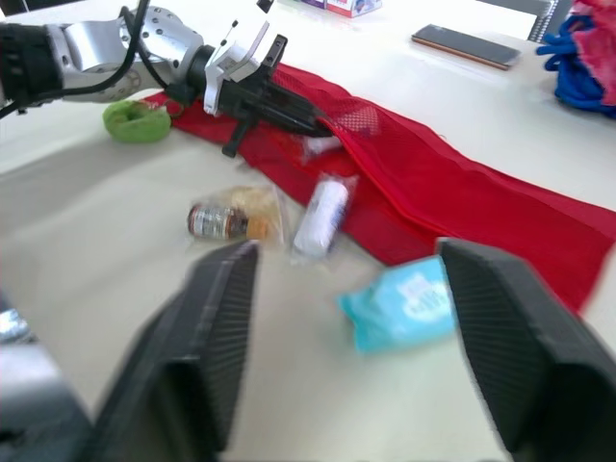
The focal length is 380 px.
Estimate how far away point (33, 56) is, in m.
0.283
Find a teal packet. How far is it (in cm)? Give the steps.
Location: (405, 310)
Endpoints: (386, 271), (409, 346)
Apparent size = sqrt((409 - 386)^2 + (346 - 271)^2) = 78 px
True size: about 4.8 cm
Depth = focal length * true size / apparent size = 380 * 4.8 / 78 = 23.4 cm
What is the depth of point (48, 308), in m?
0.247
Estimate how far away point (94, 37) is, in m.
0.301
